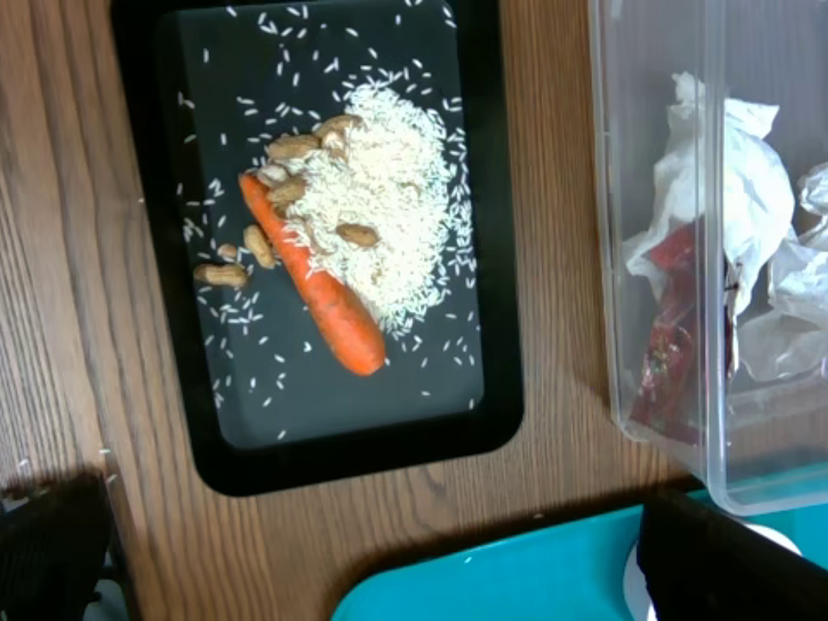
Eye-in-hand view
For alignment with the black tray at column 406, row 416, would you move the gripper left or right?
With the gripper as reference, the black tray at column 406, row 416 sits to the right.

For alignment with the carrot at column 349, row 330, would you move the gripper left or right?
With the gripper as reference, the carrot at column 349, row 330 sits to the left.

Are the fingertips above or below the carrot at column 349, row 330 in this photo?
In the photo, the fingertips are below the carrot at column 349, row 330.

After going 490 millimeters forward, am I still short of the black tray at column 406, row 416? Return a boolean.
false

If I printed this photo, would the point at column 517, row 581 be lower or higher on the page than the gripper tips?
In the photo, the point at column 517, row 581 appears lower than the gripper tips.

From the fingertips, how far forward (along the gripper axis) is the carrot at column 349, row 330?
Along the tool axis, the carrot at column 349, row 330 sits beyond the tool tip by 204 millimeters.

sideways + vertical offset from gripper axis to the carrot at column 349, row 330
To center the carrot at column 349, row 330 on the tool axis, the gripper moves 15 millimeters left and 74 millimeters down.

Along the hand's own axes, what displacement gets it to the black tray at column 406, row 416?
Using the gripper's own axes, the move from the fingertips to the black tray at column 406, row 416 is 18 millimeters right, 141 millimeters down and 216 millimeters forward.

